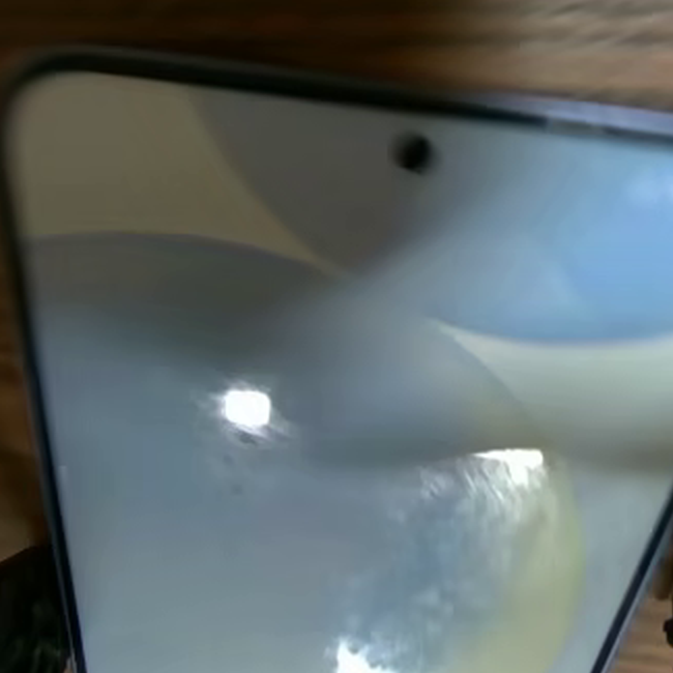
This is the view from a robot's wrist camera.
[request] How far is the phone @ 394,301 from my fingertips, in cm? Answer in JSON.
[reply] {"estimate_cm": 4.4}
